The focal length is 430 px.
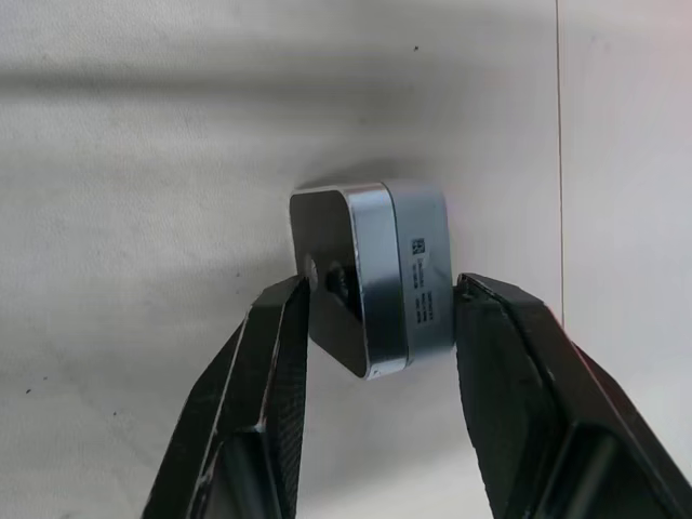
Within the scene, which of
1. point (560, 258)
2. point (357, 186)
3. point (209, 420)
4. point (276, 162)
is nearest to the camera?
point (209, 420)

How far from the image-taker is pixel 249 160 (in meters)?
0.11

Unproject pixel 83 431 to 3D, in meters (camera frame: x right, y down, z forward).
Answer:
(-0.059, 0.040, 0.097)

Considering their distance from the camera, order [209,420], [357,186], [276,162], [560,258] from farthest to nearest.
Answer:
[560,258]
[276,162]
[357,186]
[209,420]

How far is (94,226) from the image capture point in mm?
95

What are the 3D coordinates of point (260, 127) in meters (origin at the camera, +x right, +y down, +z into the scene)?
(-0.020, -0.033, 0.107)

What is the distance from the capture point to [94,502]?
9.9 centimetres

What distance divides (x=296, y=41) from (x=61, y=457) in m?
0.11

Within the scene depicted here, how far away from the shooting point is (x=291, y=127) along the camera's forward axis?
0.363 ft

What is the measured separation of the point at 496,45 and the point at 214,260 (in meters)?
0.11

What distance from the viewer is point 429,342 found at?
89 millimetres

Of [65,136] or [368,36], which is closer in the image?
[65,136]

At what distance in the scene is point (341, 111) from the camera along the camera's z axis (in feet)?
0.38

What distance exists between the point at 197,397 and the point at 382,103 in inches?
3.64

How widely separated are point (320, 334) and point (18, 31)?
0.296 ft

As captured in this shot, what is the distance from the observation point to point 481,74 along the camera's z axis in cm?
13.4

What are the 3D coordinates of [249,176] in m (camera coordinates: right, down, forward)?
(-0.023, -0.021, 0.107)

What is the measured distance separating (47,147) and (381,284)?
76mm

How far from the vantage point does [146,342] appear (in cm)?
10.1

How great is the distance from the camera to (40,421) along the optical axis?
9.4 centimetres

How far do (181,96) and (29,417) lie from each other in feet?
0.26

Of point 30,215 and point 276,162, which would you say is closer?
point 30,215

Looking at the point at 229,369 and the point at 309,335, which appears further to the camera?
the point at 309,335
